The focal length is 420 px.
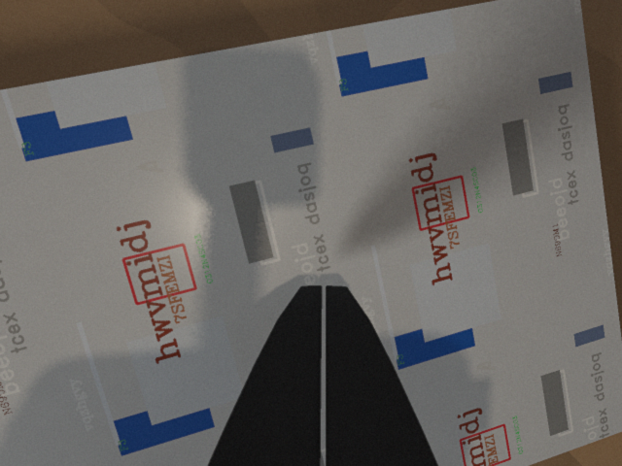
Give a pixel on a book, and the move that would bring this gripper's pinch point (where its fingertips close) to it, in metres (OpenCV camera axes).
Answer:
[294,192], offset (-0.009, -0.029, 0.006)

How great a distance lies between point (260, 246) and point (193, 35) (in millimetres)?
69

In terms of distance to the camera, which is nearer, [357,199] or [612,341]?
[357,199]

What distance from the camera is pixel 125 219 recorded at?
12.0 centimetres

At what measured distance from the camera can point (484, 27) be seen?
0.133m

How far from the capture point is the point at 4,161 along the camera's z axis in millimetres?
113

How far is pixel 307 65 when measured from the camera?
0.124 metres

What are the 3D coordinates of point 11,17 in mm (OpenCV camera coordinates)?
(-87, -62, 123)

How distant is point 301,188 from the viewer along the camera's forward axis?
0.128m

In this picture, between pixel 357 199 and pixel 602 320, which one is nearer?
pixel 357 199

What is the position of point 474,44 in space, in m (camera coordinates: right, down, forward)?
(0.051, -0.059, 0.133)

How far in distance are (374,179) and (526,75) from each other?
61 millimetres

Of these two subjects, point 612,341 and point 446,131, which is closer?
point 446,131

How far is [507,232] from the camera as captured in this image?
0.142 m

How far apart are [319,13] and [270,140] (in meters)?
0.049

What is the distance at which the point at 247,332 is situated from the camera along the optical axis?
0.130 m

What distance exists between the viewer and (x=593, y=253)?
14.9 cm

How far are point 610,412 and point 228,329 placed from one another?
5.68 inches
